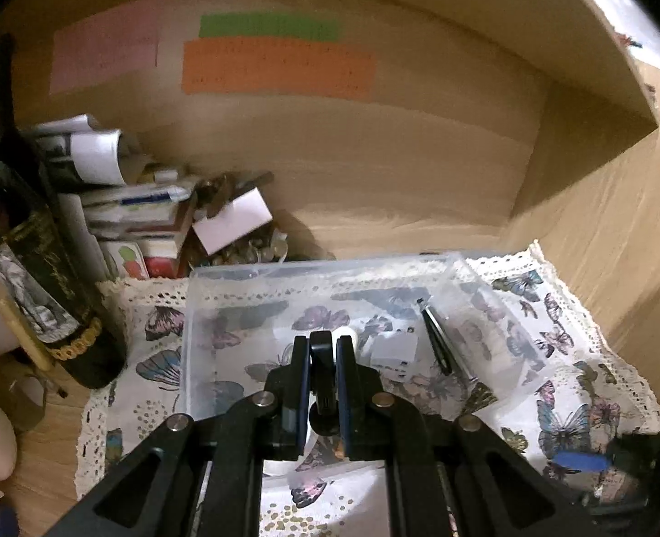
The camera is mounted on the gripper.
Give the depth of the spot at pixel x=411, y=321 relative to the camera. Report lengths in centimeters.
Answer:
29.0cm.
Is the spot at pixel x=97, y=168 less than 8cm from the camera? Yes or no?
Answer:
No.
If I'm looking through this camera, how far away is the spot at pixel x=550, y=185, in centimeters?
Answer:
33.7cm.
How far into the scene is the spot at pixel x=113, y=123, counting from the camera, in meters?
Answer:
0.204m.
